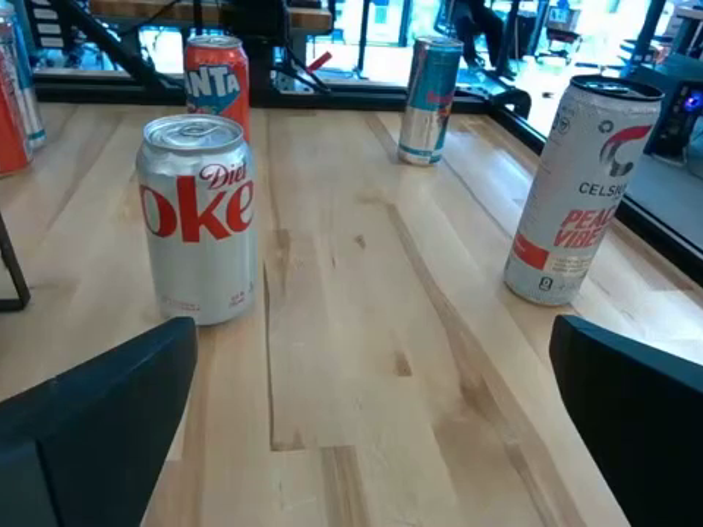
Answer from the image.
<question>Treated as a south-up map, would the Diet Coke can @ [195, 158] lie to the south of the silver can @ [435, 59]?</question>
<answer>No.</answer>
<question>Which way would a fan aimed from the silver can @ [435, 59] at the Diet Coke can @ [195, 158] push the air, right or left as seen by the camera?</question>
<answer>Left.</answer>
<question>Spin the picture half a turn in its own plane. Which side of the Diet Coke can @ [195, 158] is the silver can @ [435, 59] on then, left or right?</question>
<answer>Left.</answer>
